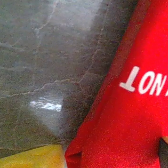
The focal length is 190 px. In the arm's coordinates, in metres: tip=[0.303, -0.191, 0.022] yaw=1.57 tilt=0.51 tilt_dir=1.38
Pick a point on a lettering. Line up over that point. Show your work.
Lettering: at (158, 88)
Spot straight below the gripper: (110, 146)
Offset right in the image ≈ 0.022 m
Offset up in the image ≈ 0.031 m
Image right, in the arm's axes = (cos(yaw), sin(yaw)) = (cos(1.57), sin(1.57)) = (0.001, 1.000)
Image up, in the arm's axes = (-sin(yaw), cos(yaw)) = (-1.000, 0.001)
Move = offset right × image right + offset up × image up = 0.022 × (0.001, 1.000) + 0.031 × (-1.000, 0.001) = (-0.031, 0.022) m
New position = tip + move = (0.303, -0.191) + (-0.031, 0.022) = (0.272, -0.169) m
Distance to move = √((-0.031)² + 0.022²) = 0.038 m
Lined up before the move (within 0.02 m)? 0.038 ≥ 0.02, so no
